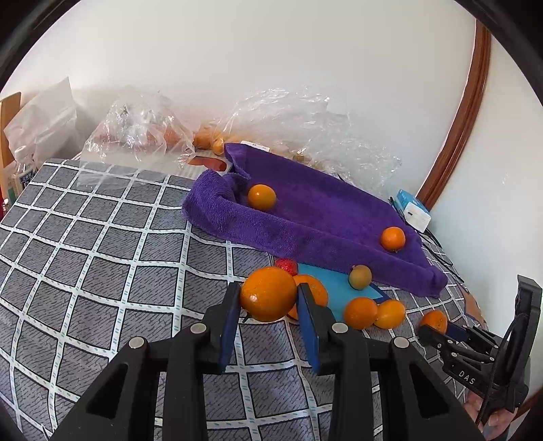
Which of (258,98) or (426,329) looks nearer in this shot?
(426,329)

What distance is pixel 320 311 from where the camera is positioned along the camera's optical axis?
8.9 cm

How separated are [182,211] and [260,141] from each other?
0.841ft

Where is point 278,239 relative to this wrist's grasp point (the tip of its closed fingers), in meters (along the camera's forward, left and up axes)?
(0.071, -0.010, 0.031)

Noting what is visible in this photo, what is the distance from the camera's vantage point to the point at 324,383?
0.12m

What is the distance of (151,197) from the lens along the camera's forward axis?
0.679ft

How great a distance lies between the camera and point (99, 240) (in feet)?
0.47

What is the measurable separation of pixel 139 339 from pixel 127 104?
367 millimetres

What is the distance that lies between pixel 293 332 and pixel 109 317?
5.42 inches

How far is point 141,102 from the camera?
0.828 feet

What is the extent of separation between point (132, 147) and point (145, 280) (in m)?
0.21

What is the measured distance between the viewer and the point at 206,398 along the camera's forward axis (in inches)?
3.61

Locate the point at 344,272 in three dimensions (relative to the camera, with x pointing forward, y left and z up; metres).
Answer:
(0.226, -0.088, -0.042)

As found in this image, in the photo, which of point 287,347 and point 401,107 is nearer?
point 287,347

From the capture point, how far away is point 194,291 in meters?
0.15

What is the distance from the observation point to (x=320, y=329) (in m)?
0.08

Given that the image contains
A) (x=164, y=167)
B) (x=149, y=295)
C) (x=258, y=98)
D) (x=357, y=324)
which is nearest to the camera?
(x=149, y=295)

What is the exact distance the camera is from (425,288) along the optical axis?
0.24m

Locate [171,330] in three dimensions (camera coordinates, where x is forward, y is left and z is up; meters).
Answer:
(0.117, 0.064, -0.062)

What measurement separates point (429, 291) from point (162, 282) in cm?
35.1

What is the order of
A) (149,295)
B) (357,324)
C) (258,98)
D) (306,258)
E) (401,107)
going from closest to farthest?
1. (149,295)
2. (357,324)
3. (306,258)
4. (258,98)
5. (401,107)

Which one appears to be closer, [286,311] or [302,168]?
[286,311]

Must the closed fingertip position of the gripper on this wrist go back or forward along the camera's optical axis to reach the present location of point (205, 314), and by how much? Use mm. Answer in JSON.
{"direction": "back", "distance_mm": 44}

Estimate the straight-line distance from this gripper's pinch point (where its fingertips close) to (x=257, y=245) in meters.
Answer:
0.08

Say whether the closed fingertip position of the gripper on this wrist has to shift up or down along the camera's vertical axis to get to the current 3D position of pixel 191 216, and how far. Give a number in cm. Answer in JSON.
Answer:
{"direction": "up", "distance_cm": 5.3}

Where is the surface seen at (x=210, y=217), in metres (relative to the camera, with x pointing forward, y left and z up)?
(0.195, 0.055, 0.017)

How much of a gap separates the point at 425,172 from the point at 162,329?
0.83 m
